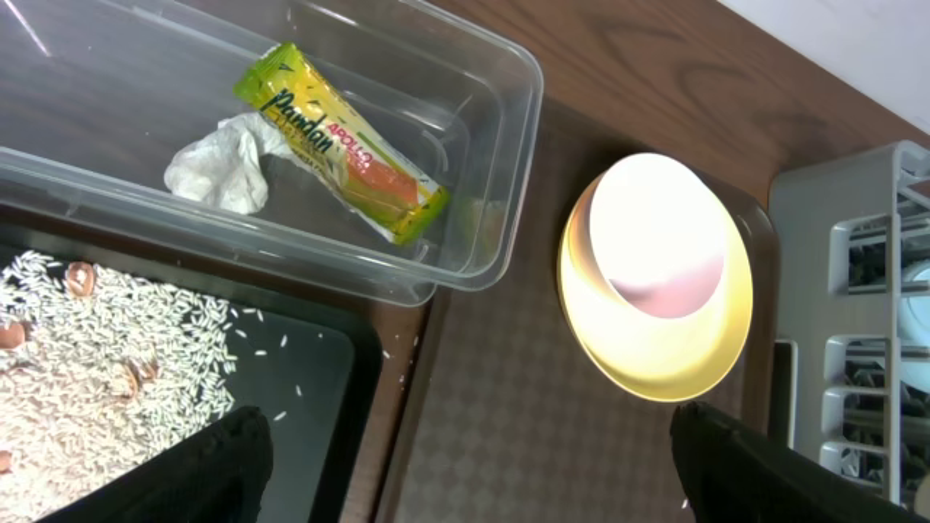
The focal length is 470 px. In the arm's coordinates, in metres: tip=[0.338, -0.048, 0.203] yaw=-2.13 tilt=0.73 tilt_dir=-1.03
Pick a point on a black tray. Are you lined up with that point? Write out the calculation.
Black tray: pixel (327, 362)
Going straight down, the gripper lands at: (336, 374)
Error right in the image ≈ -0.005 m
Error up in the image ≈ 0.006 m
Image right, in the arm's axes = (cos(yaw), sin(yaw)) = (cos(-2.13), sin(-2.13)) = (-0.531, -0.848)
Image up, in the arm's axes = (-sin(yaw), cos(yaw)) = (0.848, -0.531)
Move = error right × image right + error up × image up = -0.005 × (-0.531, -0.848) + 0.006 × (0.848, -0.531) = (0.008, 0.001) m
Target = tip + move = (0.338, -0.048) + (0.008, 0.001) = (0.346, -0.047) m
Distance to move = √(0.008² + 0.001²) = 0.008 m
Lined up (within 0.02 m)? 0.008 < 0.02, so yes
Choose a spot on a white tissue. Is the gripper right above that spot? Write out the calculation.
White tissue: pixel (214, 176)
Going straight down, the gripper lands at: (336, 374)
Error right in the image ≈ -0.073 m
Error up in the image ≈ 0.103 m
Image right, in the arm's axes = (cos(yaw), sin(yaw)) = (cos(-2.13), sin(-2.13)) = (-0.531, -0.848)
Image up, in the arm's axes = (-sin(yaw), cos(yaw)) = (0.848, -0.531)
Move = error right × image right + error up × image up = -0.073 × (-0.531, -0.848) + 0.103 × (0.848, -0.531) = (0.126, 0.007) m
Target = tip + move = (0.338, -0.048) + (0.126, 0.007) = (0.464, -0.041) m
Distance to move = √(0.126² + 0.007²) = 0.126 m
Lined up (within 0.02 m)? 0.126 ≥ 0.02, so no
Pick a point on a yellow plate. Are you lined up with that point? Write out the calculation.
Yellow plate: pixel (666, 356)
Going straight down, the gripper lands at: (336, 374)
Error right in the image ≈ 0.252 m
Error up in the image ≈ 0.012 m
Image right, in the arm's axes = (cos(yaw), sin(yaw)) = (cos(-2.13), sin(-2.13)) = (-0.531, -0.848)
Image up, in the arm's axes = (-sin(yaw), cos(yaw)) = (0.848, -0.531)
Move = error right × image right + error up × image up = 0.252 × (-0.531, -0.848) + 0.012 × (0.848, -0.531) = (-0.124, -0.220) m
Target = tip + move = (0.338, -0.048) + (-0.124, -0.220) = (0.214, -0.268) m
Distance to move = √((-0.124)² + (-0.220)²) = 0.253 m
Lined up (within 0.02 m)? 0.253 ≥ 0.02, so no
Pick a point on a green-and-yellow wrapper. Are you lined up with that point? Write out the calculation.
Green-and-yellow wrapper: pixel (375, 180)
Going straight down, the gripper lands at: (336, 374)
Error right in the image ≈ 0.015 m
Error up in the image ≈ 0.119 m
Image right, in the arm's axes = (cos(yaw), sin(yaw)) = (cos(-2.13), sin(-2.13)) = (-0.531, -0.848)
Image up, in the arm's axes = (-sin(yaw), cos(yaw)) = (0.848, -0.531)
Move = error right × image right + error up × image up = 0.015 × (-0.531, -0.848) + 0.119 × (0.848, -0.531) = (0.093, -0.076) m
Target = tip + move = (0.338, -0.048) + (0.093, -0.076) = (0.431, -0.124) m
Distance to move = √(0.093² + (-0.076)²) = 0.120 m
Lined up (within 0.02 m)? 0.120 ≥ 0.02, so no
